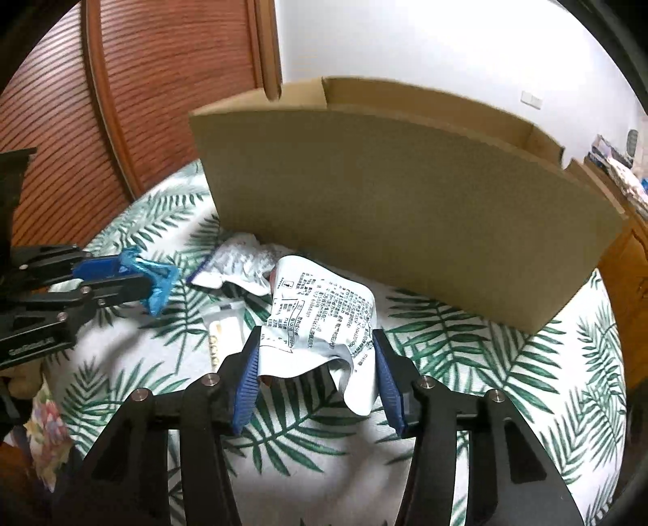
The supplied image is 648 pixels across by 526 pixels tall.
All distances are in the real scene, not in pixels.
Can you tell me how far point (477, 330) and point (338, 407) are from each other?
11.2cm

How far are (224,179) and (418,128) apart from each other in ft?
0.498

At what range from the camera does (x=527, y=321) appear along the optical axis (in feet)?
0.439

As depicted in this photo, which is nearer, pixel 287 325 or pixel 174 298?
pixel 287 325

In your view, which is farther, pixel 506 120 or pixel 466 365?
pixel 506 120

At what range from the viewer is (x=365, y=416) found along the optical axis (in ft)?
0.399

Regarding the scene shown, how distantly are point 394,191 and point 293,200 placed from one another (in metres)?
0.071

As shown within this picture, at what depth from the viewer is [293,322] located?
0.330 feet

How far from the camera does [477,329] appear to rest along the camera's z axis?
5.94 inches

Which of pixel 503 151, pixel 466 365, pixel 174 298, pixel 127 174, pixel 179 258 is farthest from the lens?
pixel 127 174

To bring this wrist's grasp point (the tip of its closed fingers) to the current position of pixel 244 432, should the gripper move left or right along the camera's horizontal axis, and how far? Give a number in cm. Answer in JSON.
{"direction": "left", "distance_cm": 4.3}

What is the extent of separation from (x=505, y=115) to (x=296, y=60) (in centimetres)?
201.5

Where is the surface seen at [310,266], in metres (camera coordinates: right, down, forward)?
(-0.004, -0.001, 0.126)

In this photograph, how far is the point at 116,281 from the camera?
0.119 m

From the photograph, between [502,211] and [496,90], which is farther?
[496,90]

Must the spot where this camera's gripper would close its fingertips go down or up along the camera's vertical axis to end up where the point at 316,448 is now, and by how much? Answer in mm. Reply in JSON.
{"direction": "down", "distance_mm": 62}

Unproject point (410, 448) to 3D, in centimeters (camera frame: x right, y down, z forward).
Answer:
(5.2, 10.1, 10.5)

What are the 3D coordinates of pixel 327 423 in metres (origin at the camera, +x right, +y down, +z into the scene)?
(0.005, 0.087, 0.121)

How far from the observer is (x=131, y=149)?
0.524 metres

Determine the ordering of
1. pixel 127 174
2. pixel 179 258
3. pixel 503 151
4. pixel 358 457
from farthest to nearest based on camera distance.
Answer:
pixel 127 174
pixel 179 258
pixel 358 457
pixel 503 151

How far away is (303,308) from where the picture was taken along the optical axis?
105mm

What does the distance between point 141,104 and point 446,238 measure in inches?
33.03

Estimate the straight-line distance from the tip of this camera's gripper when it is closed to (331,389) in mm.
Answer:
36

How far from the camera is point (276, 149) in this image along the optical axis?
14.0 cm

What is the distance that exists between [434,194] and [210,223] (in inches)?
8.81

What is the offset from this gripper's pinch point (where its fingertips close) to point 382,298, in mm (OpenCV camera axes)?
(47, -14, 48)

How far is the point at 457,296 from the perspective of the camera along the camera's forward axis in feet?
0.513
